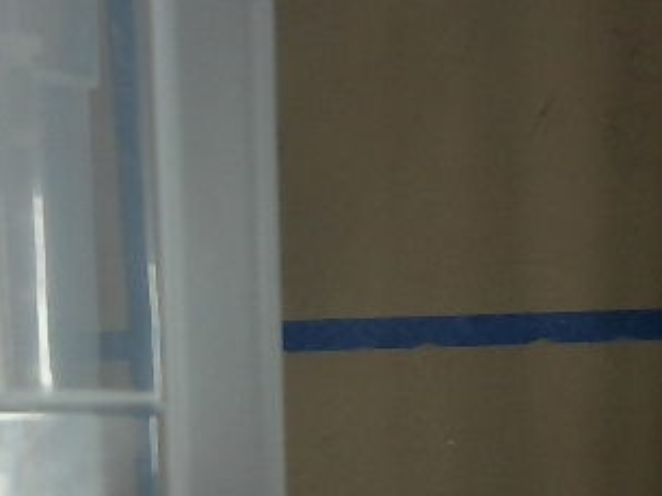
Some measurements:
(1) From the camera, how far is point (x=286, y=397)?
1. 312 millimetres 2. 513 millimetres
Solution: 1
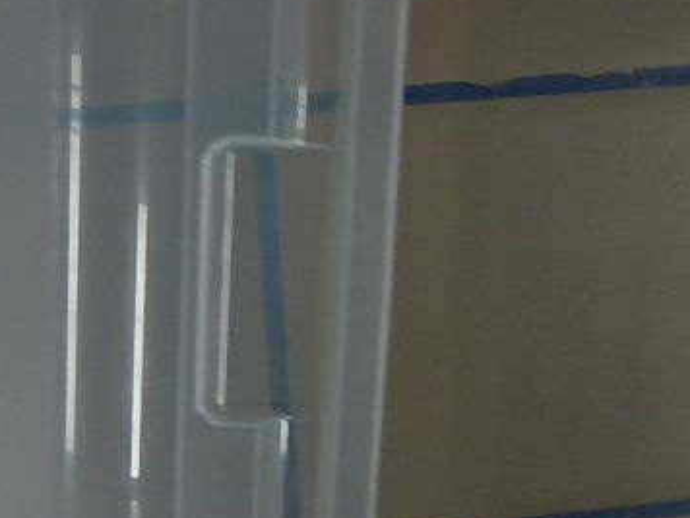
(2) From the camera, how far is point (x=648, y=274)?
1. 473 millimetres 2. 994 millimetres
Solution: 1
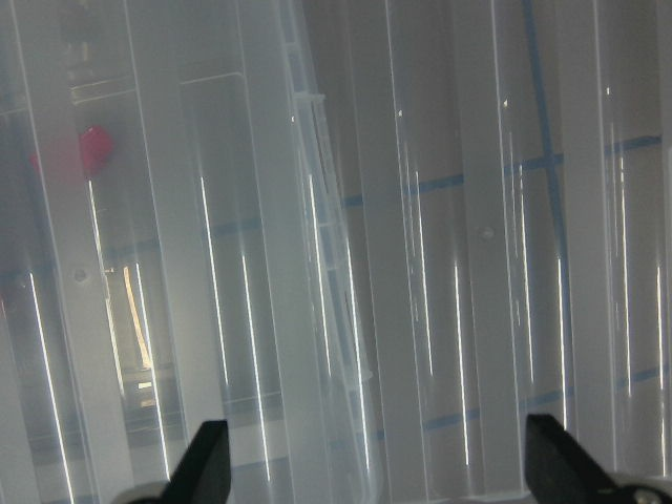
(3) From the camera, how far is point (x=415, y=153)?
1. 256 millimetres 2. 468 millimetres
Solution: 2
